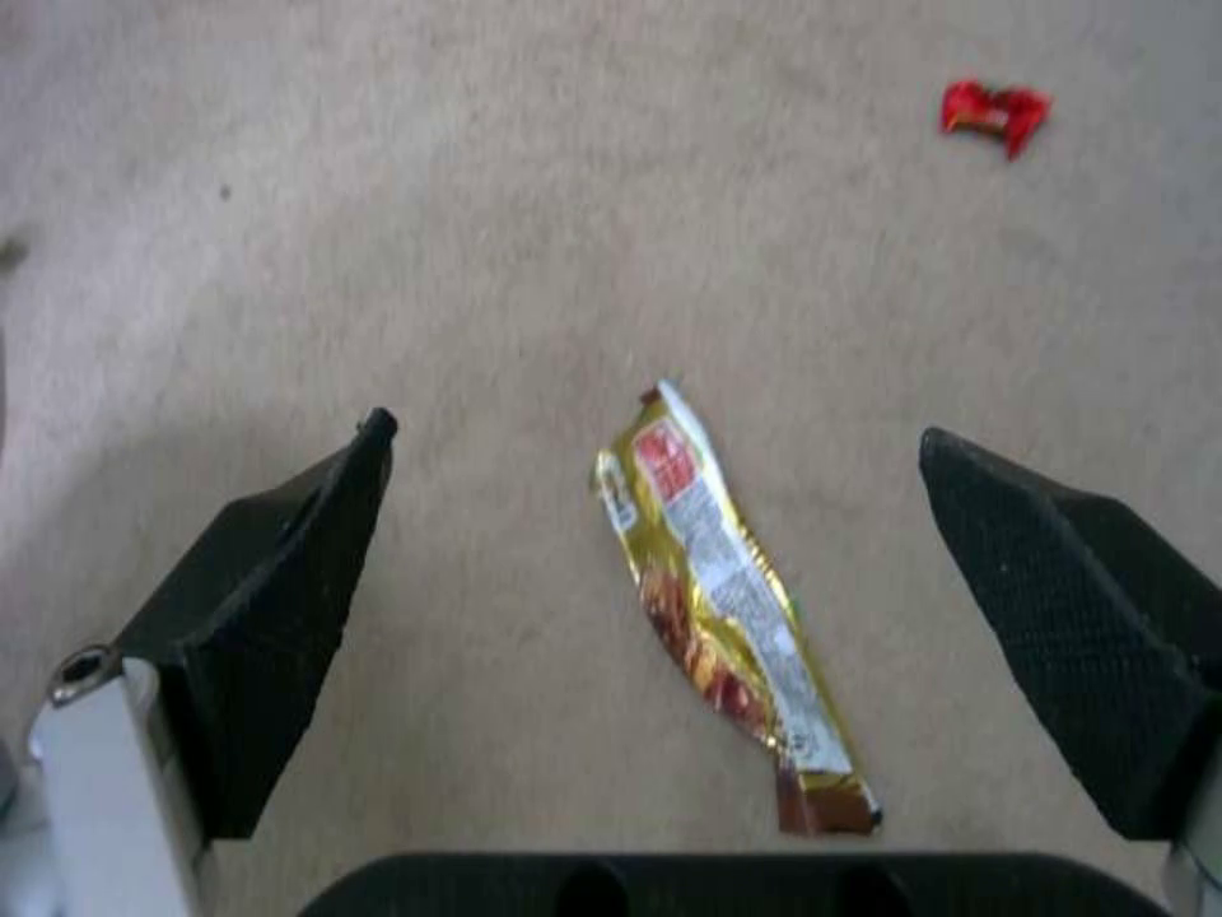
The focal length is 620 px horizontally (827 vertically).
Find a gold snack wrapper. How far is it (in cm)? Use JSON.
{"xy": [714, 600], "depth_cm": 33.5}
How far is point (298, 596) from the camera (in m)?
0.089
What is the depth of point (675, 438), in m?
0.367
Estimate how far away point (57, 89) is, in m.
0.542
